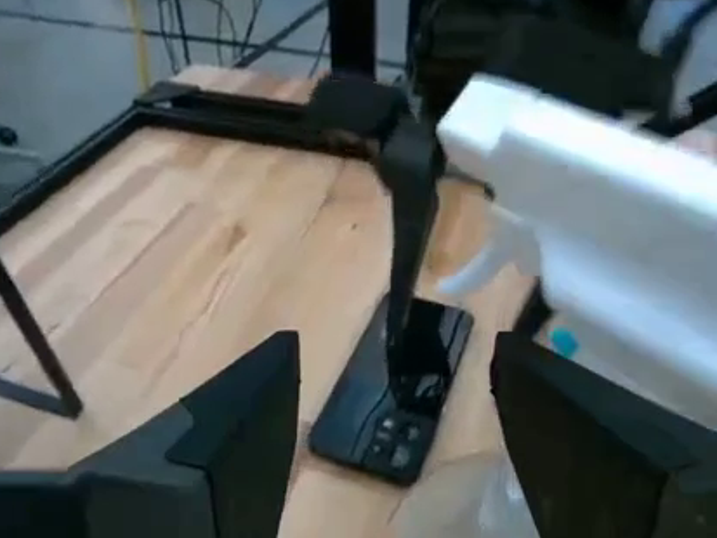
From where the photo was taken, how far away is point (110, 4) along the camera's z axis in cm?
324.2

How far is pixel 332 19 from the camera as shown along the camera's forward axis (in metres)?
0.89

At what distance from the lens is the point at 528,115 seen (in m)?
0.10

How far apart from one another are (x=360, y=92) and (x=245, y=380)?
0.603ft

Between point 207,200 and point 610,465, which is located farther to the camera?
point 207,200

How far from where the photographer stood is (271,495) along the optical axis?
0.269 feet

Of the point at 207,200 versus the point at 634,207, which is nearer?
the point at 634,207

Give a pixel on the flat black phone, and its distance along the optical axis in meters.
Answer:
(398, 398), 0.390 meters

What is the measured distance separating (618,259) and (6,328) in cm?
48.1

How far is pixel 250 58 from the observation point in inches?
111.18

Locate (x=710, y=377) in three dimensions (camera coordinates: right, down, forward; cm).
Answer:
(5.7, 1.7, 9.1)

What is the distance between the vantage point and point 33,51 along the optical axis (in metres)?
2.90

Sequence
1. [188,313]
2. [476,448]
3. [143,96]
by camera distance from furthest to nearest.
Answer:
[143,96], [188,313], [476,448]

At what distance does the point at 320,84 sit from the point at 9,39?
359.5cm

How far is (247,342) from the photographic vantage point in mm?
436

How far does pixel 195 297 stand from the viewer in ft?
1.55

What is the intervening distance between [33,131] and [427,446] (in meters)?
2.43

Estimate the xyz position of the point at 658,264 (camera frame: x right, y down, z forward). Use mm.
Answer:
(51, -1, 95)
